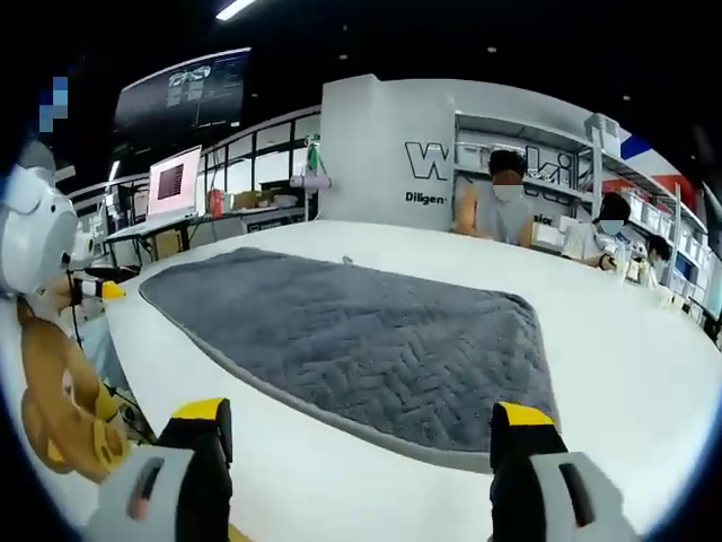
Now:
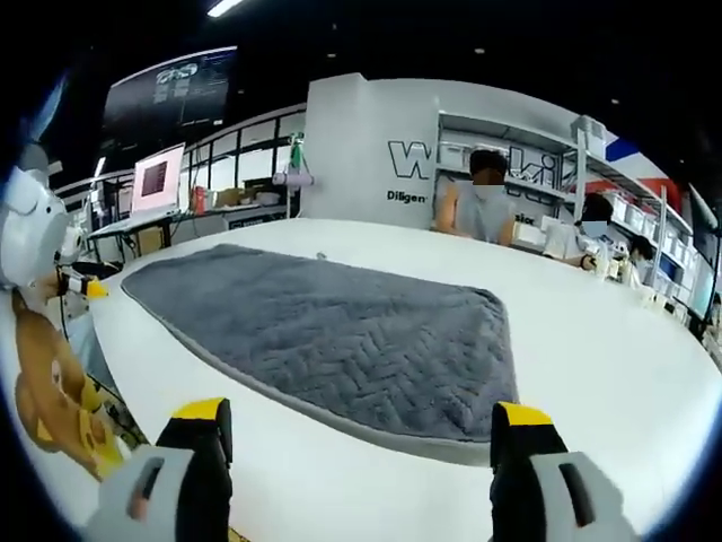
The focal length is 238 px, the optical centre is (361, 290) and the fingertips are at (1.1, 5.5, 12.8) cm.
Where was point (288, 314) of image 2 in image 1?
[319, 323]
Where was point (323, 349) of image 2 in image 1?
[362, 361]
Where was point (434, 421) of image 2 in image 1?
[481, 435]
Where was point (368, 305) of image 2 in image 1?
[402, 313]
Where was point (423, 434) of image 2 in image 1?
[471, 448]
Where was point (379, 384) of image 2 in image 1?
[423, 398]
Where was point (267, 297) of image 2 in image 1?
[297, 305]
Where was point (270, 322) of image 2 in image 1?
[301, 332]
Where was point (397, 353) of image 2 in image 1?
[438, 364]
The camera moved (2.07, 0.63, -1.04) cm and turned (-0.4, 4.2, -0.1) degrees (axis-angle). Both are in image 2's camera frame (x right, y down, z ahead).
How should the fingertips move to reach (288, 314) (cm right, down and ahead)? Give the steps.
Match in image 1: (319, 323)
Lens distortion: too large to triangulate
Depth by eye ~ 27.1 cm
Right of the camera ~ -8.7 cm
Down from the camera ~ 2.8 cm
From the fingertips = (right, down, depth) - fingertips = (-8.7, 2.8, 27.1) - (1.1, 5.5, 12.8) = (-9.8, -2.7, 14.3) cm
Would closing now pinch that exact spot? no
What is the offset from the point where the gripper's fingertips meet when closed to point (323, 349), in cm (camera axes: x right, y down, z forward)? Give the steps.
Match in image 1: (362, 361)
Lens distortion: too large to triangulate
Depth by eye ~ 21.6 cm
Right of the camera ~ -3.6 cm
Down from the camera ~ 5.5 cm
From the fingertips = (right, down, depth) - fingertips = (-3.6, 5.5, 21.6) - (1.1, 5.5, 12.8) = (-4.7, 0.0, 8.8) cm
Would closing now pinch that exact spot? no
